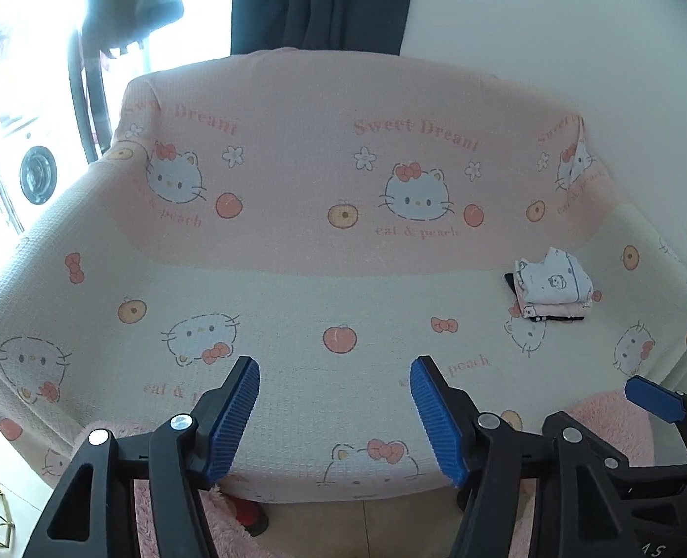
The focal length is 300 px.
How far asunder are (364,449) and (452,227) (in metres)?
0.569

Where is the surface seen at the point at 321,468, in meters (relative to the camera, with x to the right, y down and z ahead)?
(-0.027, 0.245, 0.337)

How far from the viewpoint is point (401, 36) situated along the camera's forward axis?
0.621 meters

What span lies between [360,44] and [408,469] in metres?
0.942

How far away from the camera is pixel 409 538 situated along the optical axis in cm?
51.8

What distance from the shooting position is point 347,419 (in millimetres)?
391

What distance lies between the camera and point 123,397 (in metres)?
0.347

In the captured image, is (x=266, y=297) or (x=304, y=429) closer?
(x=304, y=429)

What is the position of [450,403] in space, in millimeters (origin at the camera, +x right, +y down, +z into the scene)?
(37, 43, 94)

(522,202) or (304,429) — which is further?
(522,202)

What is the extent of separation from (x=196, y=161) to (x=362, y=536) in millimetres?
963

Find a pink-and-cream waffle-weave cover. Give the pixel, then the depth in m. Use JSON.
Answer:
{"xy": [320, 296], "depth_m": 0.557}

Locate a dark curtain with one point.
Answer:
[320, 2]

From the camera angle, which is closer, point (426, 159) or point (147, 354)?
point (147, 354)

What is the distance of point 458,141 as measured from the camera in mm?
654

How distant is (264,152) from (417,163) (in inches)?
13.86

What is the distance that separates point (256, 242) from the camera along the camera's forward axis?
24.81 inches

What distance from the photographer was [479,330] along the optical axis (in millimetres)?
525

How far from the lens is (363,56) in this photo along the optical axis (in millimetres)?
558
